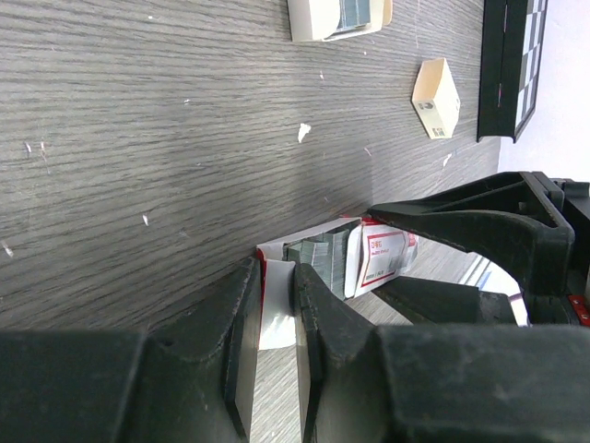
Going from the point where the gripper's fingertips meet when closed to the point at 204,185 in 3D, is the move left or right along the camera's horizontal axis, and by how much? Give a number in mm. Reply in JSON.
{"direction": "left", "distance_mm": 22}

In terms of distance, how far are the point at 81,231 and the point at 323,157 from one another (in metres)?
0.115

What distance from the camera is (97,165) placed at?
9.7 cm

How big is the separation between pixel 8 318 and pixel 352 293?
0.145 meters

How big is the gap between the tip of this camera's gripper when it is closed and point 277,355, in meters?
0.048

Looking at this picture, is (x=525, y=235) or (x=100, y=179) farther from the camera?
(x=525, y=235)

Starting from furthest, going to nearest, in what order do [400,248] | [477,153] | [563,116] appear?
[563,116]
[477,153]
[400,248]

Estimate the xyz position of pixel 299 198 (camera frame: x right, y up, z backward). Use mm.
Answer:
(2, 10, -173)

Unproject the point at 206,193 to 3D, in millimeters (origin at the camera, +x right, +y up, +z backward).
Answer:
(-29, 9, -128)

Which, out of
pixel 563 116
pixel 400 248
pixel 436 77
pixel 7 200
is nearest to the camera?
pixel 7 200

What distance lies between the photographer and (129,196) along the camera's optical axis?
4.14 inches

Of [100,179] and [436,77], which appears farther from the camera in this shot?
[436,77]

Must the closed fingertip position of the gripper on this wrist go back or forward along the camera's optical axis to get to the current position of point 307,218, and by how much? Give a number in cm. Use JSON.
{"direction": "forward", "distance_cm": 3.2}

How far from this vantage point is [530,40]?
0.417 m

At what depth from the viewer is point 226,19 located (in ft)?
0.410

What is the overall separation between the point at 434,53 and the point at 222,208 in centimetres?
23.5

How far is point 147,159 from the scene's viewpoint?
10.8cm

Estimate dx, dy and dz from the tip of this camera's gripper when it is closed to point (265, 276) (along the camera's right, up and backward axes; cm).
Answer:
(-0.3, -0.1, 0.8)

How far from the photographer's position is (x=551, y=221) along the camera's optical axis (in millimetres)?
138

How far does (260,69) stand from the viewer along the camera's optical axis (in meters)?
0.141

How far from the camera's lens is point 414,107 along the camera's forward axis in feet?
0.898

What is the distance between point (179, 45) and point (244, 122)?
0.034 meters

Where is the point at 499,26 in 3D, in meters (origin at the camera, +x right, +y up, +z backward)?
(0.198, 0.189, -0.391)

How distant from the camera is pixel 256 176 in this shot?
0.148 metres

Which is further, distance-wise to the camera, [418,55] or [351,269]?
[418,55]

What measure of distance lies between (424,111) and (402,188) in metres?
0.054

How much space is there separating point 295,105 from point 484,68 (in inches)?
13.20
